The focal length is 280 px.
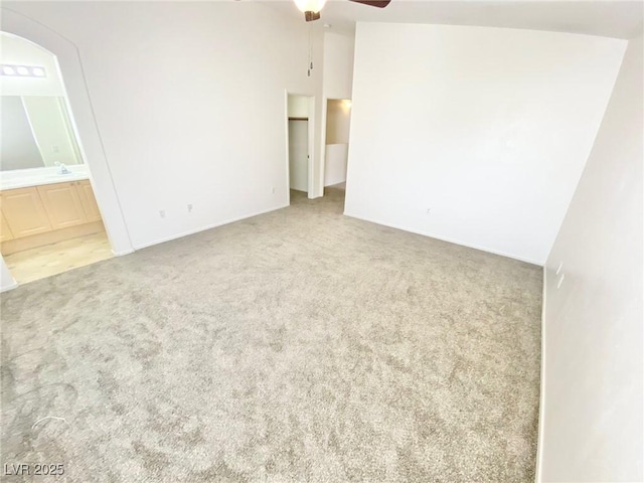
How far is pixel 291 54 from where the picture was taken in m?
4.93

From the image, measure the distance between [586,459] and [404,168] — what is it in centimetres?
409

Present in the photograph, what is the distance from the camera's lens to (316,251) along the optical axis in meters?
4.01

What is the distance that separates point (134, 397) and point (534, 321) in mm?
3466

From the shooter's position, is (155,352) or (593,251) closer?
(593,251)

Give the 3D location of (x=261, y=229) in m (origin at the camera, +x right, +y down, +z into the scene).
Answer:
(-1.03, -0.20, 4.69)

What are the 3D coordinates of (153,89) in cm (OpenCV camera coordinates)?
(-215, -194, 353)

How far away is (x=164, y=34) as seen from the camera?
344cm

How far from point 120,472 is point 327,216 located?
4.43 meters

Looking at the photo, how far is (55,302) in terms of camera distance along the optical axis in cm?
278

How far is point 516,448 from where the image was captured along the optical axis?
1627 millimetres

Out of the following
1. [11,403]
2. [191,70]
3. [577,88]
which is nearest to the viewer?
[11,403]

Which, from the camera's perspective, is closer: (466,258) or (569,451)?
(569,451)

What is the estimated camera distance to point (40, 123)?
400cm

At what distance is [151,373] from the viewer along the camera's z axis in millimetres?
2039

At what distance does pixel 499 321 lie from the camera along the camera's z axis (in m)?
2.70

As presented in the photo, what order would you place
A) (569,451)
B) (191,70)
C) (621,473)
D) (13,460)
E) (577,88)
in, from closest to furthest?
1. (621,473)
2. (569,451)
3. (13,460)
4. (577,88)
5. (191,70)

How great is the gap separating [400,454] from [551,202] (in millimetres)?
3658

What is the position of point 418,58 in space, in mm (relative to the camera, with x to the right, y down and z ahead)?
(1386, -2635, 4000)

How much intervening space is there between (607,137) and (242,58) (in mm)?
4648

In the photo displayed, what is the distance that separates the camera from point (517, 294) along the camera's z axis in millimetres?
3148

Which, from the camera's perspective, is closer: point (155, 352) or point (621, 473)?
point (621, 473)

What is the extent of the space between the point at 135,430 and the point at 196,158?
3.55m
